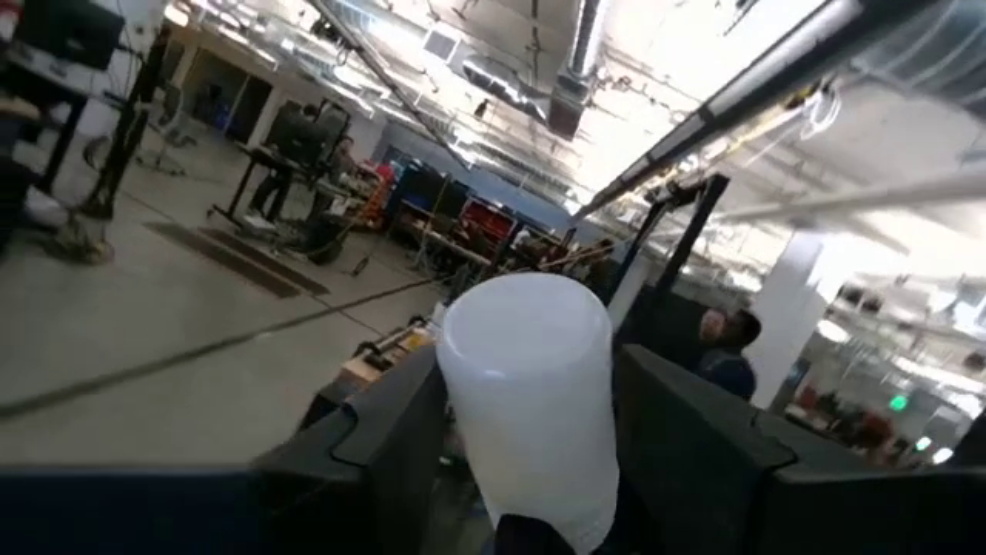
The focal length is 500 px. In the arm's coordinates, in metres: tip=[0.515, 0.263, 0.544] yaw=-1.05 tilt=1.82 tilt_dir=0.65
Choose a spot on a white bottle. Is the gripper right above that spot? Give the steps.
White bottle: pixel (526, 364)
Going straight down, the gripper lands at: (487, 478)
Offset right in the image ≈ -0.008 m (as if seen from straight overhead; perspective puts the point's pixel right of the landing spot)
Offset up in the image ≈ -0.023 m (as if seen from straight overhead; perspective puts the point's pixel above the landing spot)
Image right, in the arm's axes = (cos(yaw), sin(yaw)) = (cos(-1.05), sin(-1.05)) = (0.498, -0.867)
Image up, in the arm's axes = (-sin(yaw), cos(yaw)) = (0.867, 0.498)
Move = offset right · image right + offset up · image up = -0.008 · (0.498, -0.867) + (-0.023) · (0.867, 0.498) = (-0.024, -0.005) m
Target = tip + move = (0.515, 0.263) + (-0.024, -0.005) = (0.491, 0.258) m
Distance to move = √((-0.024)² + (-0.005)²) = 0.025 m
Lined up (within 0.02 m)? 0.025 ≥ 0.02, so no
